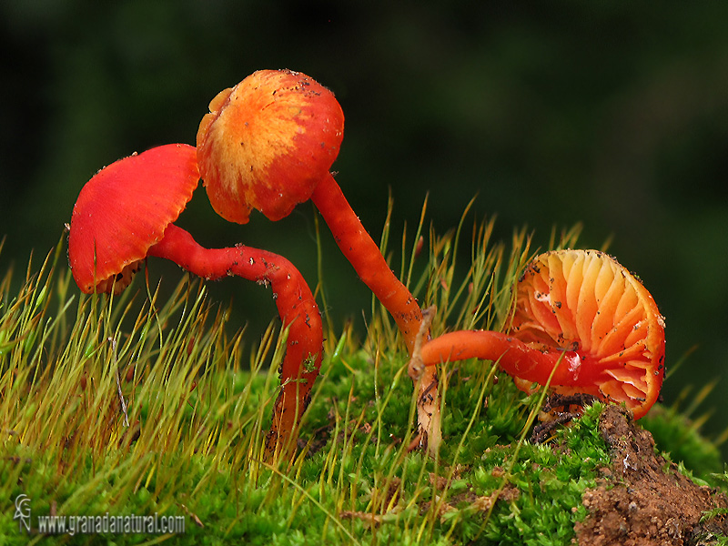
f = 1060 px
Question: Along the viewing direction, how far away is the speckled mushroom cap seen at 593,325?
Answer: 0.114 metres.

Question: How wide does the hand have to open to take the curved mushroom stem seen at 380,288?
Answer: 0.003 metres.

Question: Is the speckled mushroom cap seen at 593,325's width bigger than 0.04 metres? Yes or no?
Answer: No.

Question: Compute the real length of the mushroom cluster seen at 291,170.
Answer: 0.063 metres.

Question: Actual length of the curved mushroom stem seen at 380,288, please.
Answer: 0.030 metres.

